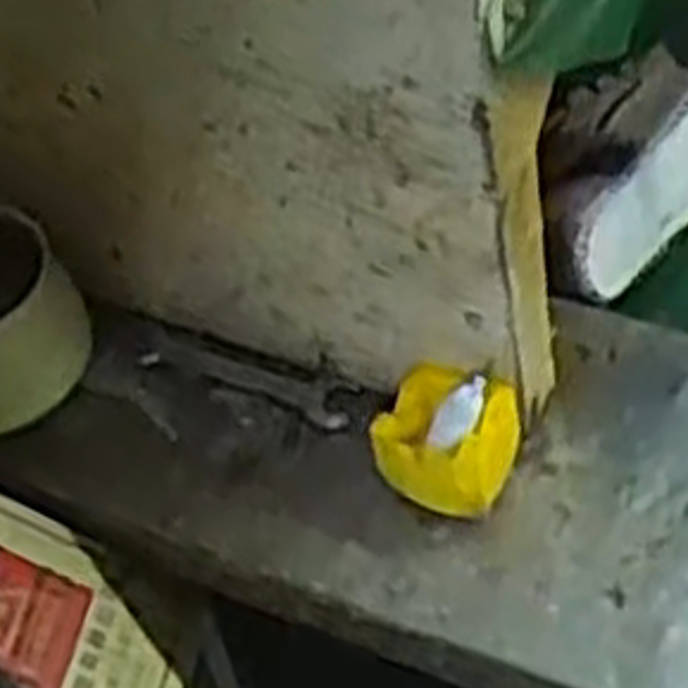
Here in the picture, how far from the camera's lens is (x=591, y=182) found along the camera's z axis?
0.982 metres

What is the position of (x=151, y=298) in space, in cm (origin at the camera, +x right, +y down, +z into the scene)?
(-11.3, -2.7, 98.8)

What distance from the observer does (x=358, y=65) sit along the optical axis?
746 mm

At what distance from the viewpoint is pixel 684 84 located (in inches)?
39.66

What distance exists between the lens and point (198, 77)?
80.9 cm

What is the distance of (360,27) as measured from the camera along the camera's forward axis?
0.728m

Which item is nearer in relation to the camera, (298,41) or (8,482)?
(298,41)

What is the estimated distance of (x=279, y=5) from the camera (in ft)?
2.441

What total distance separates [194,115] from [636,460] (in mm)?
300

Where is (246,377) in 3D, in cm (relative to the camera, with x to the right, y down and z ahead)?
(-5.6, 1.9, 96.5)

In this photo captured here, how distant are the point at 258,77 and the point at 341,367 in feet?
0.740

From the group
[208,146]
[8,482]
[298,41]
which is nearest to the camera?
[298,41]

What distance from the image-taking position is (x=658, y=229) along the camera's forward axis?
1.011m

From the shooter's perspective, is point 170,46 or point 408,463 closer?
point 170,46

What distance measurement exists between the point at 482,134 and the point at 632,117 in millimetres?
304

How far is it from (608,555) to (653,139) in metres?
0.270

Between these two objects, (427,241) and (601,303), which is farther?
(601,303)

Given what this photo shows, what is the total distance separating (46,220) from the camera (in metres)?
0.965

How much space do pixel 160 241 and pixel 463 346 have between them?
0.188 meters

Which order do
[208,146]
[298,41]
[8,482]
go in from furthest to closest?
[8,482] → [208,146] → [298,41]

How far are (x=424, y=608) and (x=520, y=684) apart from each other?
0.061 metres

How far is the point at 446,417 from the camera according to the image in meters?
0.844

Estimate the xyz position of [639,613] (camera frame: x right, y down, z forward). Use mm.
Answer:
(149, 135, 838)
